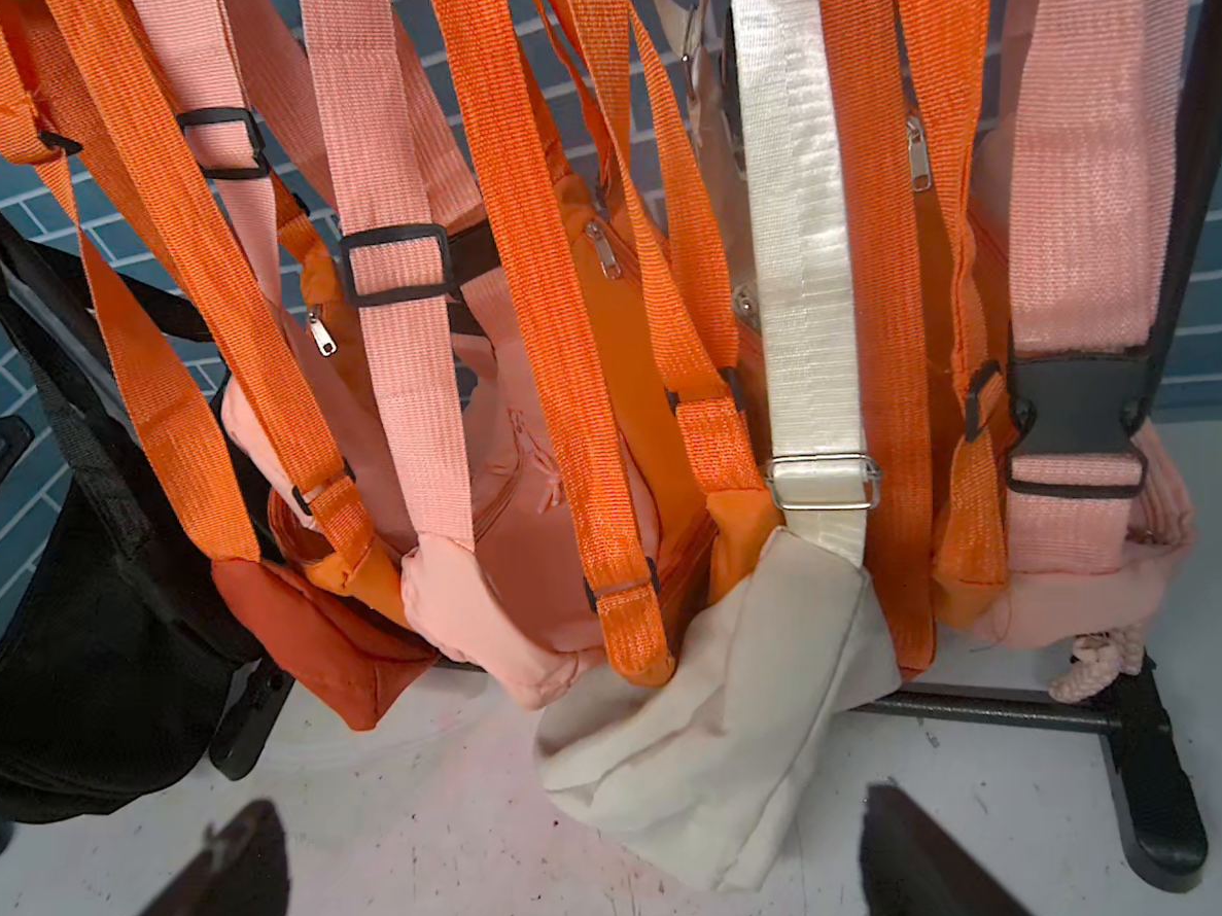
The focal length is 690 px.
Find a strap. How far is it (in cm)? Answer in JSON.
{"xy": [824, 471], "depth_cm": 25.9}
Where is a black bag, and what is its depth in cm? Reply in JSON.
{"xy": [82, 720], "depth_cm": 43.4}
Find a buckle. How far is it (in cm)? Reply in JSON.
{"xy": [418, 232], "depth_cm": 29.7}
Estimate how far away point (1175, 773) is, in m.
0.331
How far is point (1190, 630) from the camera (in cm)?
38.9
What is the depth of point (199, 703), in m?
0.510
